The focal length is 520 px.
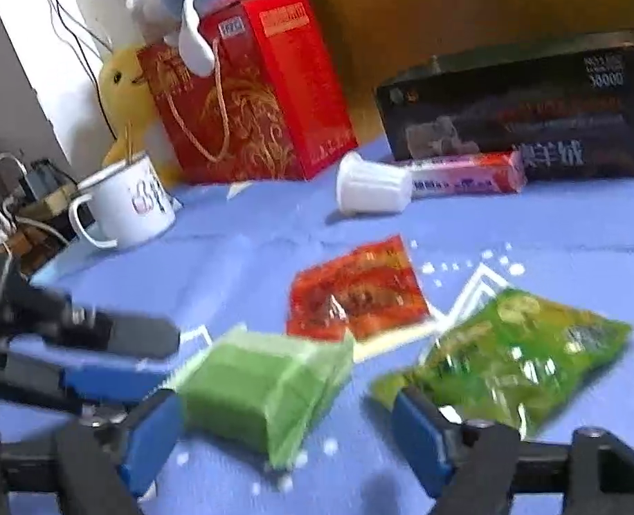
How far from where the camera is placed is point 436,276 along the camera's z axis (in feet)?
0.860

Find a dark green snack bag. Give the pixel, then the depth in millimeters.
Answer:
(506, 362), 174 millimeters

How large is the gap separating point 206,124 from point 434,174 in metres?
0.307

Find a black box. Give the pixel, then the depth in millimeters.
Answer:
(520, 110), 309 millimeters

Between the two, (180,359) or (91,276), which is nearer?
(180,359)

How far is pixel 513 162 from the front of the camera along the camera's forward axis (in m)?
0.314

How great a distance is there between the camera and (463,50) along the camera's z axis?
1.558ft

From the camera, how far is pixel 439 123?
1.155 ft

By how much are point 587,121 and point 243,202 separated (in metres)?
0.324

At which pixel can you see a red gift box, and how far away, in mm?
(257, 89), 492 mm

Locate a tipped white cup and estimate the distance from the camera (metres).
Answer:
(371, 186), 0.351 metres

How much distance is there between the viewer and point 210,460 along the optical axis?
0.200m

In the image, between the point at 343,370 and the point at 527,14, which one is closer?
the point at 343,370

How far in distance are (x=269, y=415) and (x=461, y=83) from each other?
0.255 metres

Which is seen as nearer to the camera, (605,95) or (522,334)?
(522,334)

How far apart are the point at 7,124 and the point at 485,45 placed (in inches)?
34.32

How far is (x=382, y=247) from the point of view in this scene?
11.99 inches

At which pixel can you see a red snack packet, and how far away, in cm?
[357, 293], 26.5 cm

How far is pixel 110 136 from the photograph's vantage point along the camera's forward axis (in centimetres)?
84.1

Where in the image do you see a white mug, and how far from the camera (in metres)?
(125,203), 0.507 metres

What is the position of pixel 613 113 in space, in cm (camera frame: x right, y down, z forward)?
(18.2, -8.9, 27.0)

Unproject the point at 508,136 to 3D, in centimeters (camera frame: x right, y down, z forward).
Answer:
(12.8, -8.2, 32.4)

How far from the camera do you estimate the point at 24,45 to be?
0.717 m
